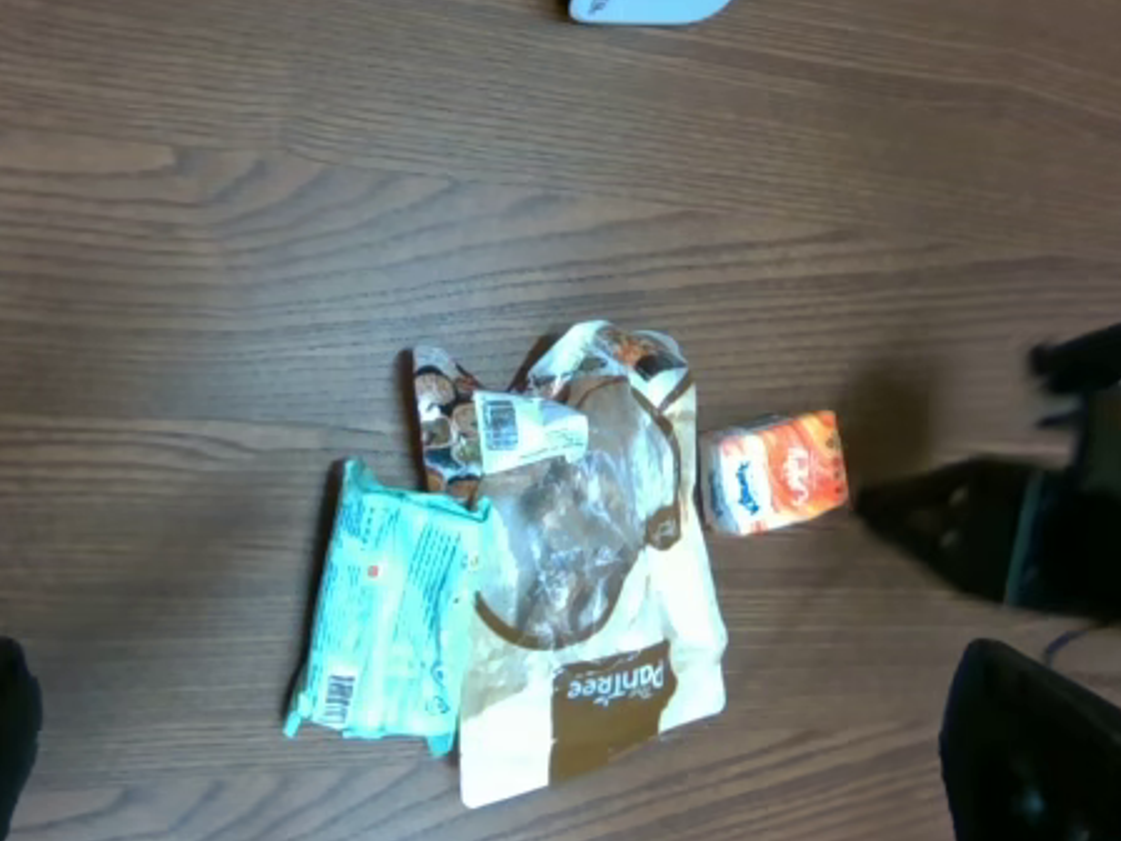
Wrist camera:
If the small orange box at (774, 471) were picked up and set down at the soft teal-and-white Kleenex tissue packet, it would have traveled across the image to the left.
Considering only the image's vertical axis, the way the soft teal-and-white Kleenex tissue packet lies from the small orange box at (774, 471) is down.
